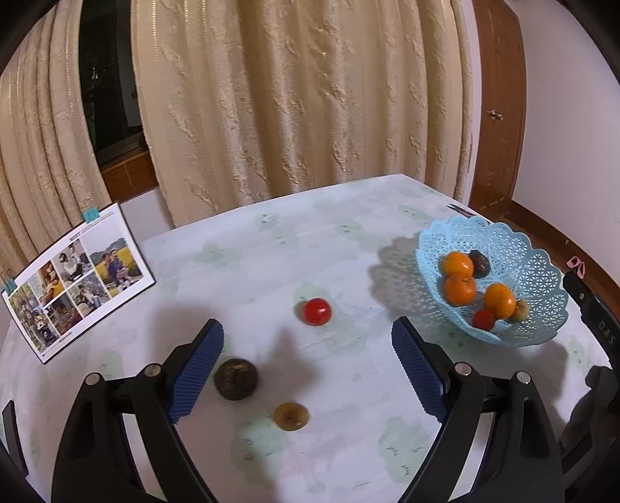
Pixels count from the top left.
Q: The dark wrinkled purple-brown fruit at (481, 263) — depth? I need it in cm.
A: Looks like 24.5 centimeters.
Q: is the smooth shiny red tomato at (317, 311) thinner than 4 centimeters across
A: yes
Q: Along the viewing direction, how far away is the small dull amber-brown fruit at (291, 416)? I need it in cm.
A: The small dull amber-brown fruit at (291, 416) sits about 15.1 centimeters away.
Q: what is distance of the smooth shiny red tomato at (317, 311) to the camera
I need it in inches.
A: It's 9.2 inches away.
